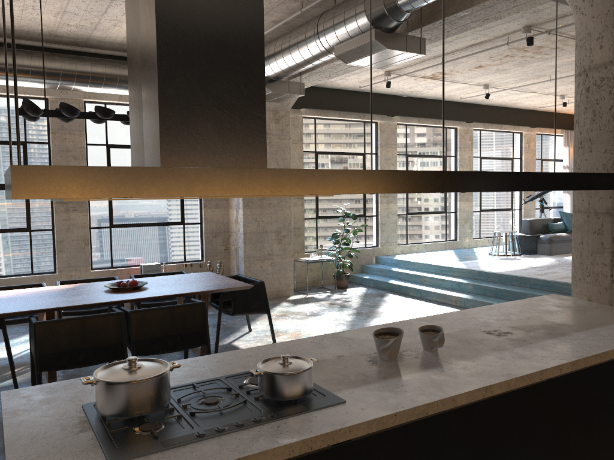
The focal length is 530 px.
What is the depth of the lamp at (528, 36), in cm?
633.9
